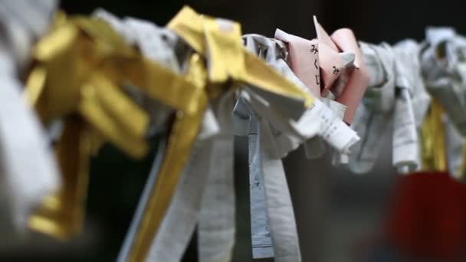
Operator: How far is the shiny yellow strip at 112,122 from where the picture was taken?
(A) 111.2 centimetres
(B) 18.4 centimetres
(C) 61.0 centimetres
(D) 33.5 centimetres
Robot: D
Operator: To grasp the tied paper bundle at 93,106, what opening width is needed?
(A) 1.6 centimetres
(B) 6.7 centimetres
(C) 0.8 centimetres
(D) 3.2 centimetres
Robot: B
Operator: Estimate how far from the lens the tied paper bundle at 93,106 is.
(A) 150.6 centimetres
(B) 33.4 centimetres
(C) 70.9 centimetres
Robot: B
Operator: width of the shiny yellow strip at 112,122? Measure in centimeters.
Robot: 1.7 centimetres
